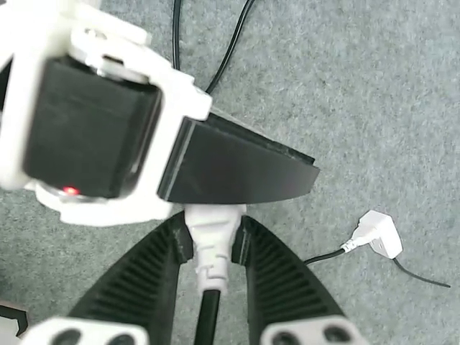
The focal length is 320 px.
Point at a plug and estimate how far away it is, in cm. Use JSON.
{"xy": [376, 230], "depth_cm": 33.2}
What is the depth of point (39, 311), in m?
0.265
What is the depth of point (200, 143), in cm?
9.8
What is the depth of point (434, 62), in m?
0.364
